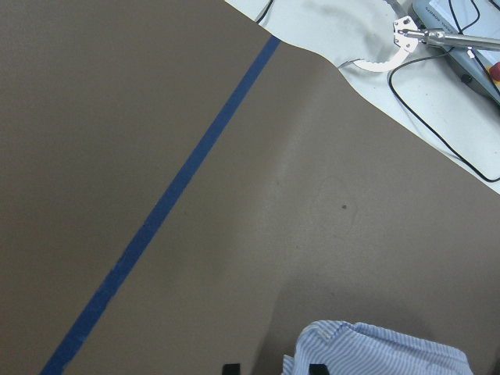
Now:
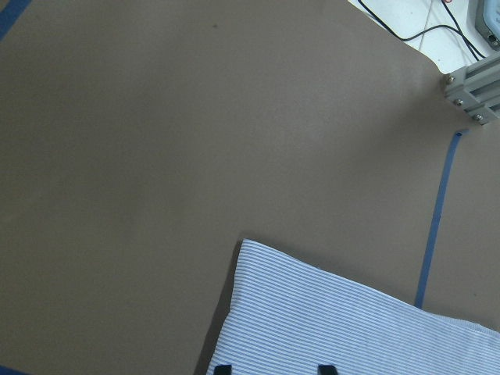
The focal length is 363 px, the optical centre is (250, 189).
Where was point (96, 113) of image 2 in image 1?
[235, 314]
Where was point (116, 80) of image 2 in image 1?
[254, 273]
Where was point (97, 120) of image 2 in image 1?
[236, 322]
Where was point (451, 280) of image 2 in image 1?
out of view
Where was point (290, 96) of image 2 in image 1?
[418, 276]
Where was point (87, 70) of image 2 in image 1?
[227, 265]
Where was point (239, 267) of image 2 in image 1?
out of view
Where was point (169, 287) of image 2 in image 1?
out of view
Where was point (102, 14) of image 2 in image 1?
[242, 203]
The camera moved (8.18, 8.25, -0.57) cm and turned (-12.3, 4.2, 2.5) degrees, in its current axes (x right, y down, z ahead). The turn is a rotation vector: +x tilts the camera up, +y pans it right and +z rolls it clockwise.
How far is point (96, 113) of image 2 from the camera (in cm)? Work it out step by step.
Same point in image 1: (235, 314)
Lens distortion: small
Without the rotation = (235, 314) rotated by (12.3, -4.2, -2.5) degrees = (213, 233)
Disparity in y = 233 - 113 = 120 px
Pixels from centre = 233 - 189 = 44 px
Depth = (focal length * move down - pixels from centre * move ahead) / disparity = (363 * 8.25 - 44 * (-0.57)) / 120 = (2994.75 - (-25.08)) / 120 = 3019.83 / 120 = 25.2 cm
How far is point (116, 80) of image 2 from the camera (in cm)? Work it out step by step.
Same point in image 1: (254, 273)
Lens distortion: small
Without the rotation = (254, 273) rotated by (12.3, -4.2, -2.5) degrees = (229, 194)
Disparity in y = 194 - 80 = 114 px
Pixels from centre = 194 - 189 = 5 px
Depth = (focal length * move down - pixels from centre * move ahead) / disparity = (363 * 8.25 - 5 * (-0.57)) / 114 = (2994.75 - (-2.85)) / 114 = 2997.6 / 114 = 26.3 cm
